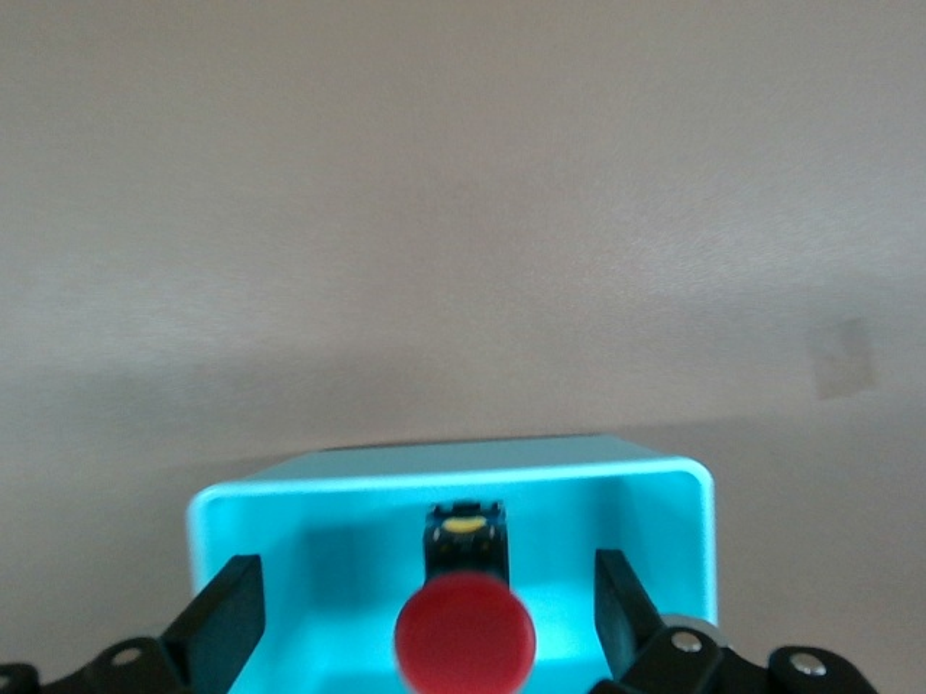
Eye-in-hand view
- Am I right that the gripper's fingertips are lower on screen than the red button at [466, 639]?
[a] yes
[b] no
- [b]
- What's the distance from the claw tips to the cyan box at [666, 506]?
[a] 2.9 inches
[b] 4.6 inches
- [a]
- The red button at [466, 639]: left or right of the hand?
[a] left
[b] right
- [b]
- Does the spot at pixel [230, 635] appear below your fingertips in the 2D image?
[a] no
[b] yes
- [b]
